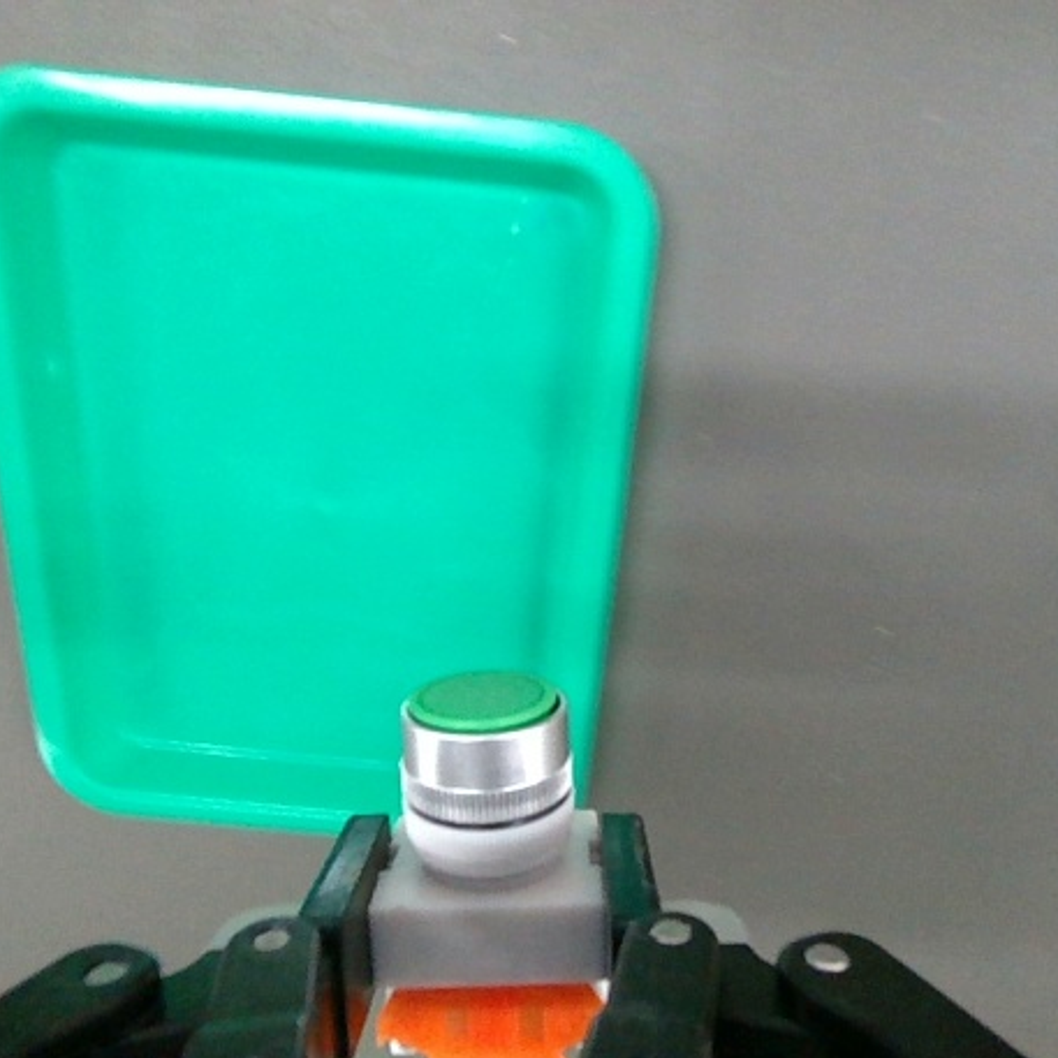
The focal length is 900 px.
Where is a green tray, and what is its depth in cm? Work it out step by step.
Location: (311, 348)
Endpoints: (235, 822), (312, 97)
Size in pixels = sqrt((312 - 235)**2 + (822 - 97)**2) = 729 px
Physical size ~ 33.6 cm
Distance from the camera = focal length * physical size / size in pixels = 900 * 33.6 / 729 = 41.5 cm
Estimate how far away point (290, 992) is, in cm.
10.5
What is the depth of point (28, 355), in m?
0.368
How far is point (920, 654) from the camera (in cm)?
43.7
